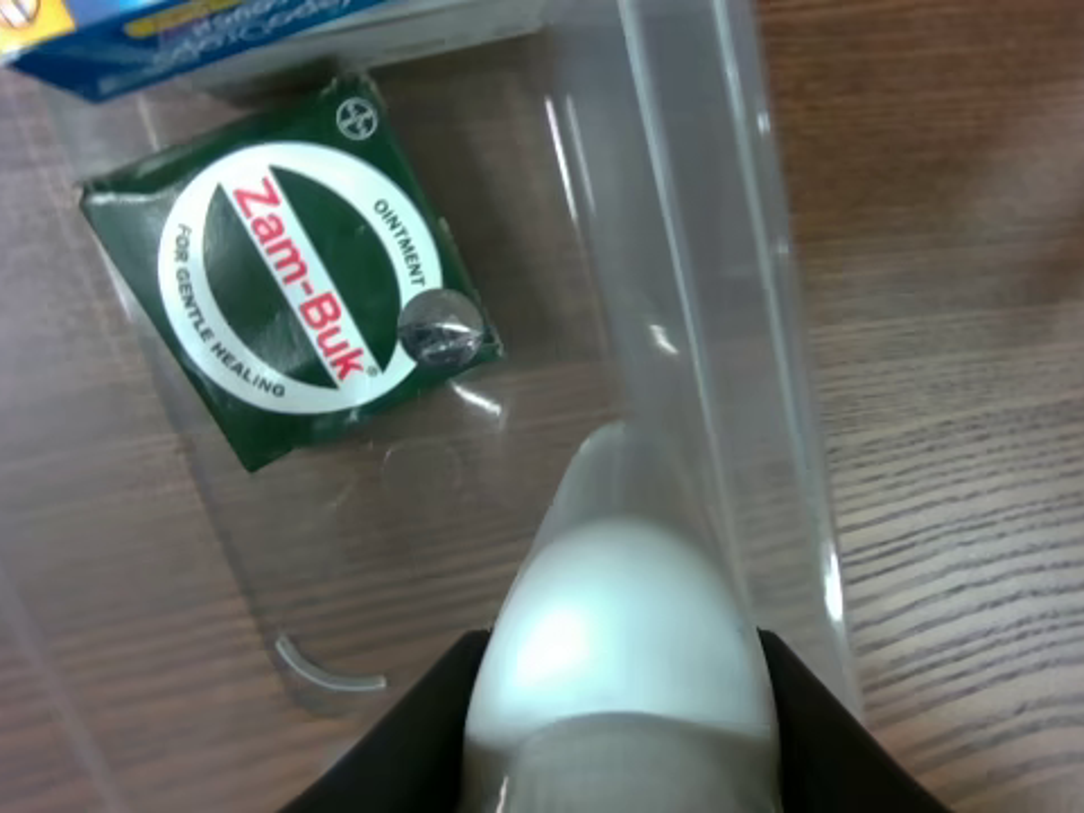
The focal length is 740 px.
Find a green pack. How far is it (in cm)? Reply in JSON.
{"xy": [276, 238], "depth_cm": 14.9}
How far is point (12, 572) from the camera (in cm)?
17.6
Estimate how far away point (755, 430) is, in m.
0.214
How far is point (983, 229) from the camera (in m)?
0.219
